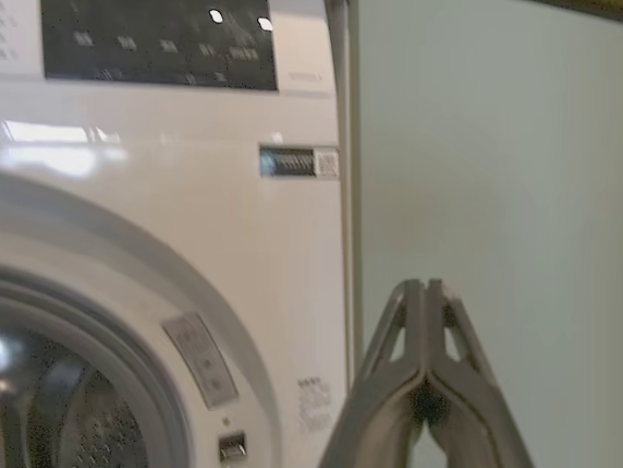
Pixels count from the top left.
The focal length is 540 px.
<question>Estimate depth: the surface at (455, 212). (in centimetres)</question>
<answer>47.3</answer>
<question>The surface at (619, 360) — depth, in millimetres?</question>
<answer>602</answer>
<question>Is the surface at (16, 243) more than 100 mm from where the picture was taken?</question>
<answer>yes</answer>
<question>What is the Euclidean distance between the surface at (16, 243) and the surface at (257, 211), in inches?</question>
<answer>5.8</answer>
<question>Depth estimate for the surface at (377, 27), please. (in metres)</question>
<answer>0.422</answer>
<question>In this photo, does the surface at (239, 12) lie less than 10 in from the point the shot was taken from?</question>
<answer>no</answer>
